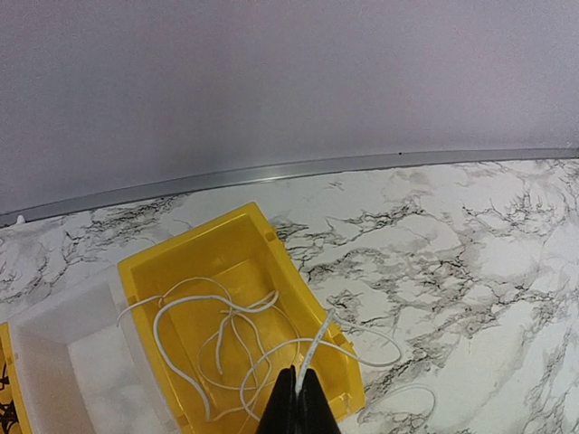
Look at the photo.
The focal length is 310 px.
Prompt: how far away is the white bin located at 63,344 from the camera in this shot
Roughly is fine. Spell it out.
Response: Twenty-two centimetres.

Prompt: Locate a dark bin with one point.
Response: Not in view.

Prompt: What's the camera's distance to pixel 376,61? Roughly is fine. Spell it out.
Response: Twenty-six centimetres.

